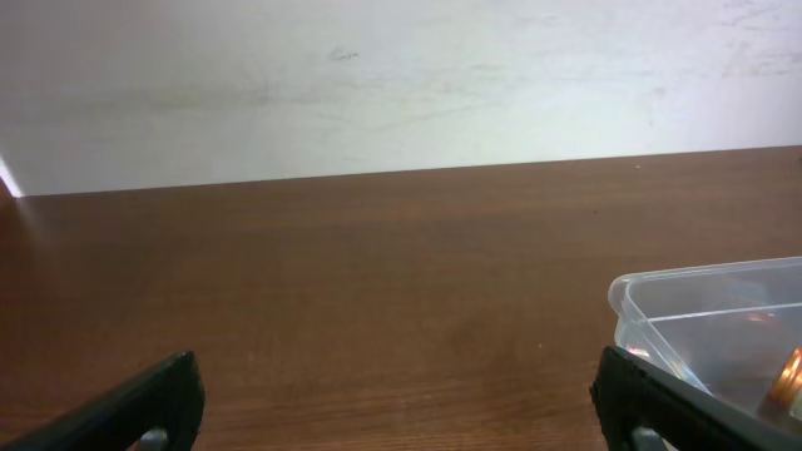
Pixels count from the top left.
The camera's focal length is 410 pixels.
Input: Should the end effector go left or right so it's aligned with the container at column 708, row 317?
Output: The answer is right.
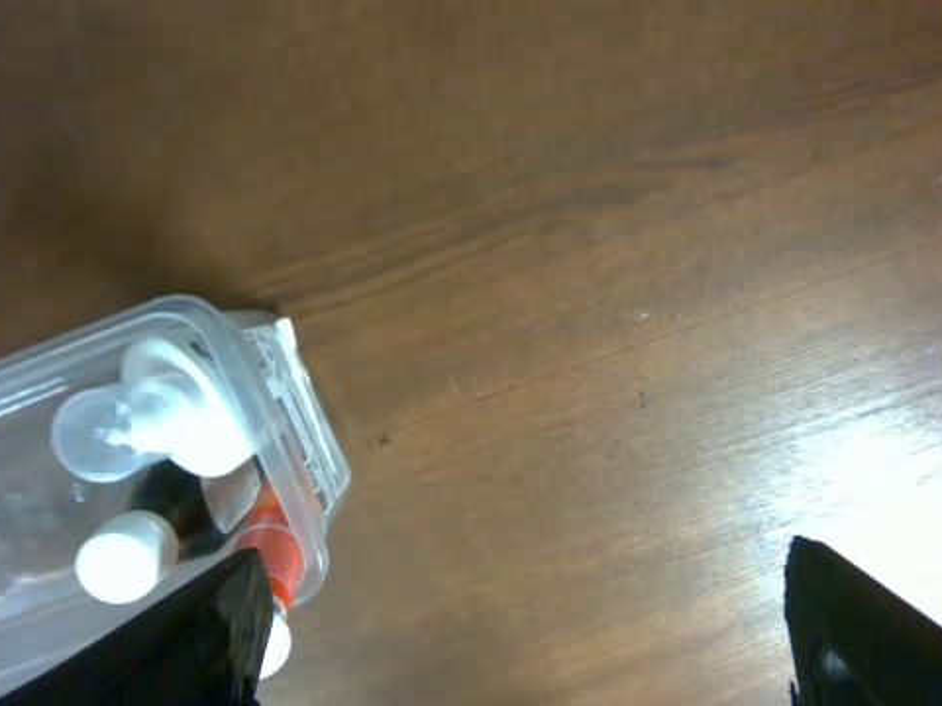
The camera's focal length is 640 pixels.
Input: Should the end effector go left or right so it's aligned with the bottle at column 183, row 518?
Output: The answer is left.
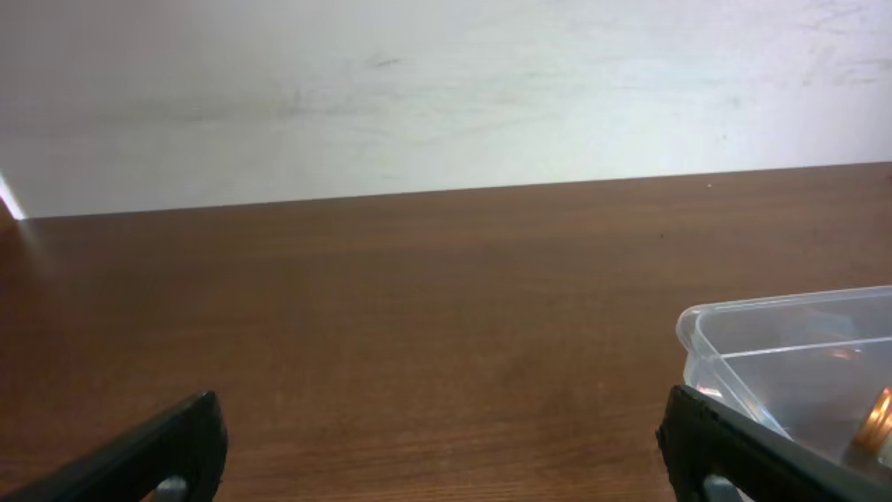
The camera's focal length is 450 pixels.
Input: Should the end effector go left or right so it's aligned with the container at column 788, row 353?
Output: The answer is right.
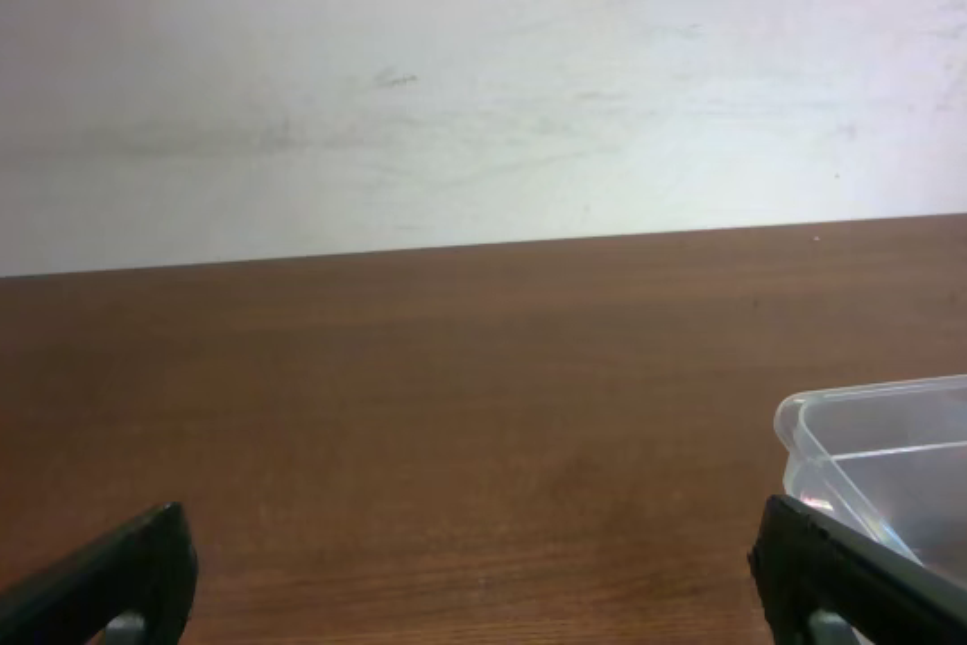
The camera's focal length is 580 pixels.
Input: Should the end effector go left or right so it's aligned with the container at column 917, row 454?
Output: The answer is right.
